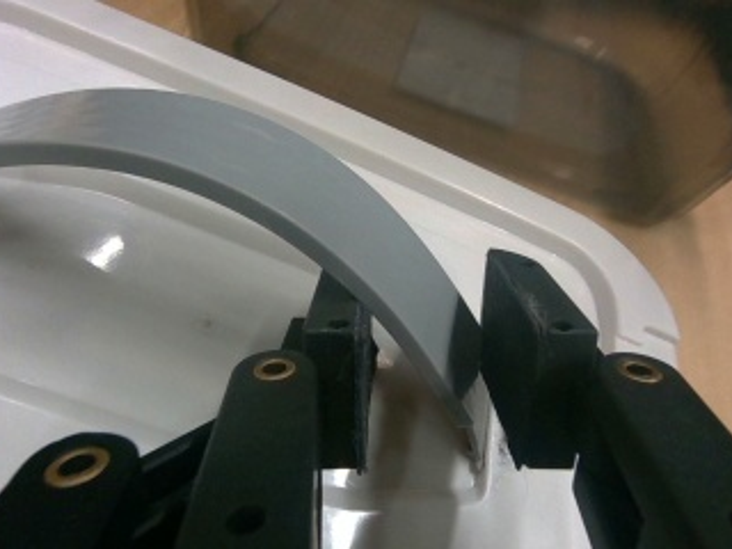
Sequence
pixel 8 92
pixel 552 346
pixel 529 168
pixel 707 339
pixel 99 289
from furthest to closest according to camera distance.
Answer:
pixel 529 168
pixel 707 339
pixel 8 92
pixel 99 289
pixel 552 346

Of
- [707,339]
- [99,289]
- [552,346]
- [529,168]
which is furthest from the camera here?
[529,168]

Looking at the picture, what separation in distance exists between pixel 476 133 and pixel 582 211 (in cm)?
4.9

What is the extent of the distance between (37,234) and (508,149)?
0.491 ft

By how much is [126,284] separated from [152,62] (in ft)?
0.300

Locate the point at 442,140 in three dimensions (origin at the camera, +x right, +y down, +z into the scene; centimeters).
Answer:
(2.9, -5.1, 18.9)

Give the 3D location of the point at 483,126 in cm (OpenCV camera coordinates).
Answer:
(4.3, -5.4, 17.9)

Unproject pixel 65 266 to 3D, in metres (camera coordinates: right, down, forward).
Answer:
(-0.061, -0.002, 0.103)

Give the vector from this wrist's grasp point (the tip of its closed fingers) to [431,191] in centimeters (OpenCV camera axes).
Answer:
(0.8, -3.5, 4.8)

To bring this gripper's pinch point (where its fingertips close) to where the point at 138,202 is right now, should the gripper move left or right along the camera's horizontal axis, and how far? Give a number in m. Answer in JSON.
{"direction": "left", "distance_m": 0.067}

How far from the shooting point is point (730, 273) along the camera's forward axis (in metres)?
0.179

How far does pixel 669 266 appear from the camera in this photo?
0.174 meters

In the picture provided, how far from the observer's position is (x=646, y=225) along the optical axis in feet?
0.604

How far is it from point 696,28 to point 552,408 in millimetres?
124

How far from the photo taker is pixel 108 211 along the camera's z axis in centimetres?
11.4

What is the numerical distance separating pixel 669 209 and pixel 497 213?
0.072m

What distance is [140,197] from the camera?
4.71 inches

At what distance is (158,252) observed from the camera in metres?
0.111

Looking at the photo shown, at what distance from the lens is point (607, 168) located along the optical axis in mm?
176

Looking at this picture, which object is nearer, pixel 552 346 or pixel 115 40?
pixel 552 346

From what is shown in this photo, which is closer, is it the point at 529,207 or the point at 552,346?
the point at 552,346

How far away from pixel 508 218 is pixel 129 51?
13.3 centimetres

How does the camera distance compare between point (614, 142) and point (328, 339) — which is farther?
point (614, 142)

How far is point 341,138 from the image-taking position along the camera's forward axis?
0.528ft

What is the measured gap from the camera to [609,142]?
169mm

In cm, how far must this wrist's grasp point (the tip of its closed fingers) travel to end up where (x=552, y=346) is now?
4.3

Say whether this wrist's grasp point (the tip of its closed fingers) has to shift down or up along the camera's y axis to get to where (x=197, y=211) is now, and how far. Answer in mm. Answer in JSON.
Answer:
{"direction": "up", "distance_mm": 23}
